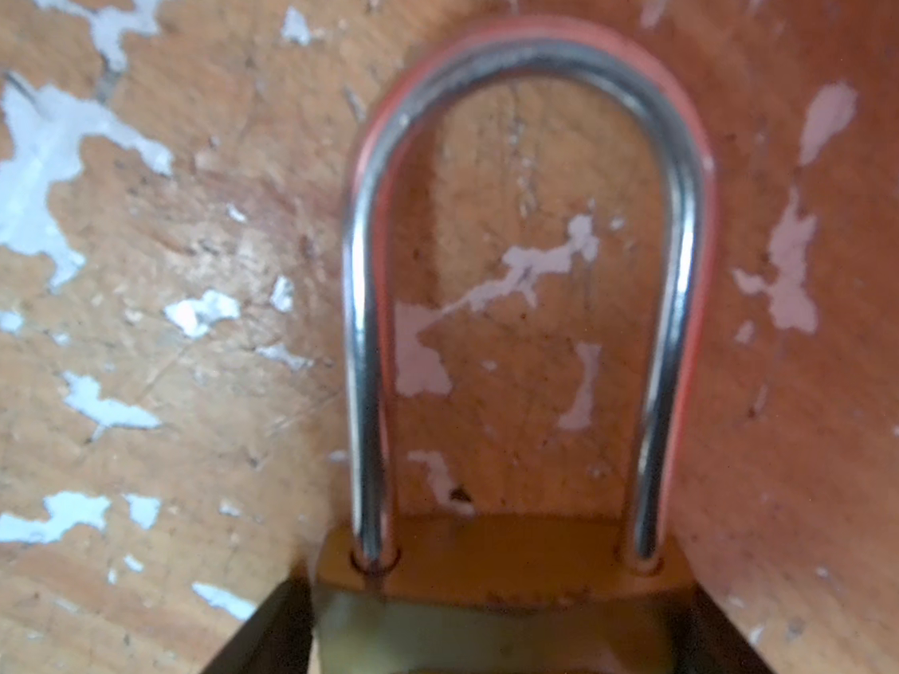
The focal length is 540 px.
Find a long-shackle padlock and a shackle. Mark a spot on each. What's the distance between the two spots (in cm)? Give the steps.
Long-shackle padlock: pixel (496, 625), depth: about 7.7 cm
Shackle: pixel (507, 48), depth: about 6.2 cm
Difference in the image plane: about 7.1 cm
Depth difference = 7.7 - 6.2 = 1.5 cm
Straight-line distance = sqrt(difference in the image plane^2 + depth difference^2) = sqrt(7.1^2 + 1.5^2) = 7.3 cm
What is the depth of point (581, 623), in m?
0.078
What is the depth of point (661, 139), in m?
0.067
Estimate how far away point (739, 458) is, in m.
0.088
